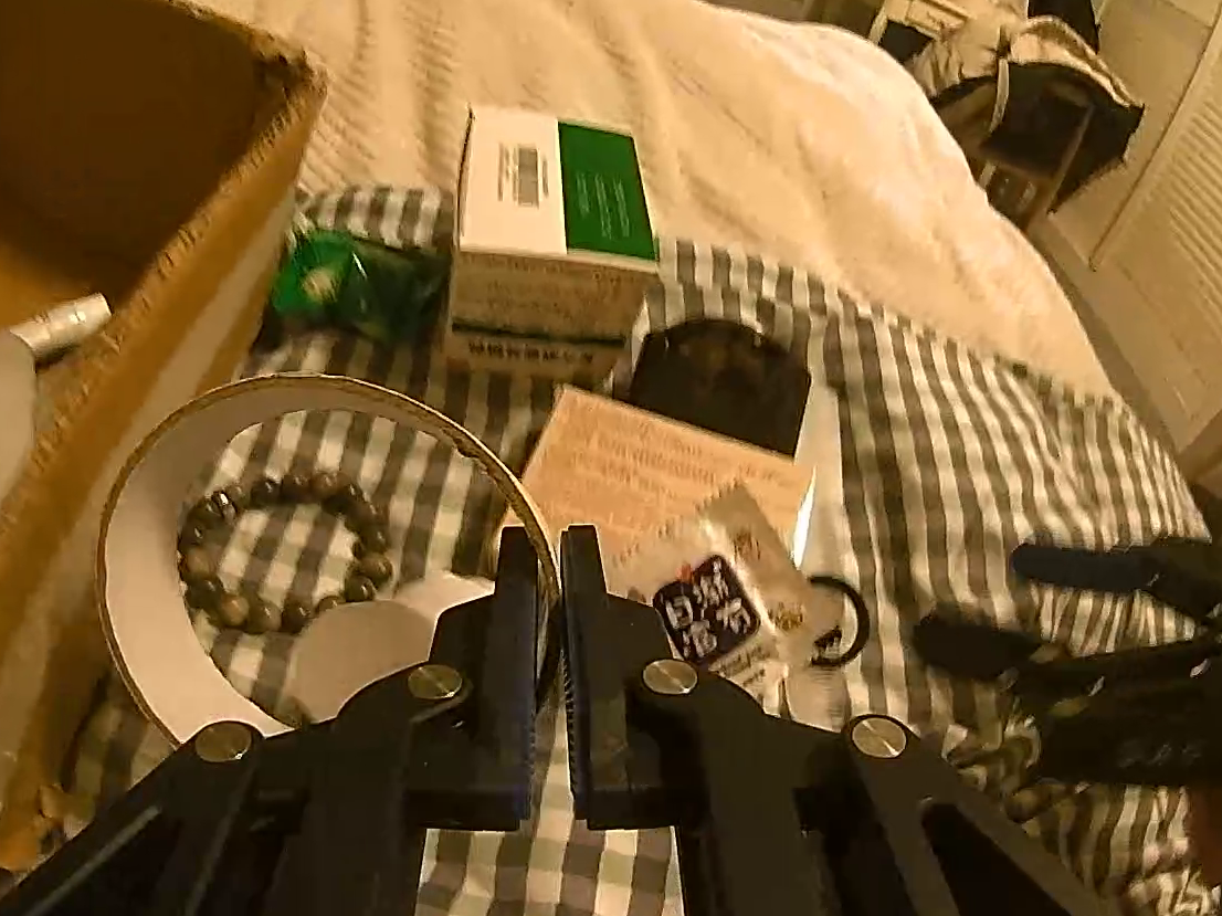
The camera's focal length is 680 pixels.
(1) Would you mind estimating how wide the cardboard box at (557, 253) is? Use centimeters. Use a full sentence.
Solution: To fit around the cardboard box at (557, 253), the fingers should spread 7.4 centimeters.
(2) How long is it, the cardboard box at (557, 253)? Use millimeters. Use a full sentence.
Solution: The maximum extent of the cardboard box at (557, 253) is roughly 110 millimeters.
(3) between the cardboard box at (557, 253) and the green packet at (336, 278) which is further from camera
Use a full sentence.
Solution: Of the cardboard box at (557, 253) and the green packet at (336, 278), the camera is farther from the green packet.
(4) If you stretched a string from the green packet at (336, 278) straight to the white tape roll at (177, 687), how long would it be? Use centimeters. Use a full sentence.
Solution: Measured in 3D, the distance from the green packet at (336, 278) to the white tape roll at (177, 687) is 19.8 centimeters.
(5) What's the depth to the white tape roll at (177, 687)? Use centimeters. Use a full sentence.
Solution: In camera coordinates, the white tape roll at (177, 687) has a depth of 12.5 centimeters.
